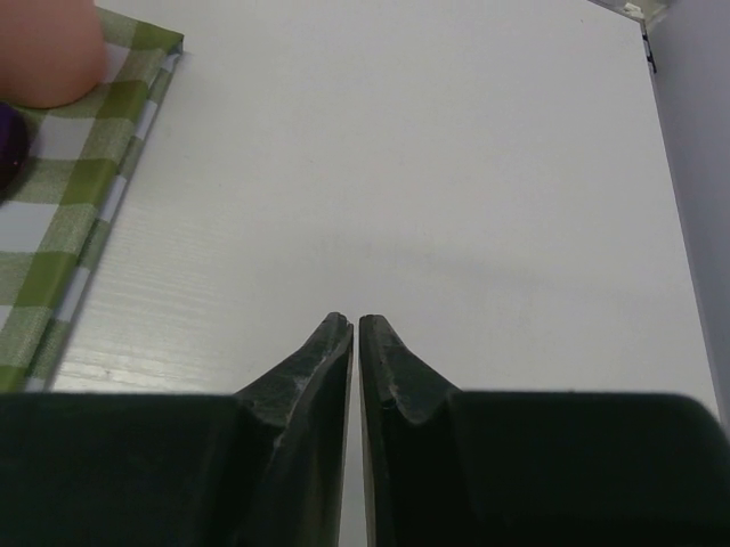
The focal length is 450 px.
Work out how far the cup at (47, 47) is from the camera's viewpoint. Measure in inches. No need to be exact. 7 in
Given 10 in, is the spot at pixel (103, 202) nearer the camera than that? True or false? true
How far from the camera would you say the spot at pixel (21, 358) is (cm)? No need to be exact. 17 cm
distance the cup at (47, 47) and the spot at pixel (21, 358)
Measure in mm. 127 mm
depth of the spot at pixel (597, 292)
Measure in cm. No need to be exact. 29 cm
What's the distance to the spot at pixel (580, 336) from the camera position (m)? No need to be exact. 0.27 m
